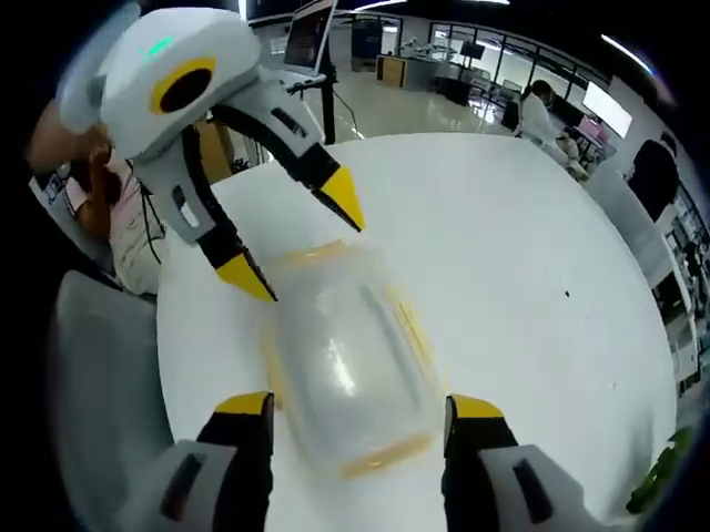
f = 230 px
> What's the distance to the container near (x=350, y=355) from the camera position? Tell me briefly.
The distance between the lens and the container near (x=350, y=355) is 23.0 centimeters.
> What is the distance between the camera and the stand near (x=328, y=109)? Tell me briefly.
Looking through the camera, the stand near (x=328, y=109) is about 58.4 centimeters away.
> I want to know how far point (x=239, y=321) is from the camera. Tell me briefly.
The z-distance from the camera to point (x=239, y=321) is 24.5 centimeters.
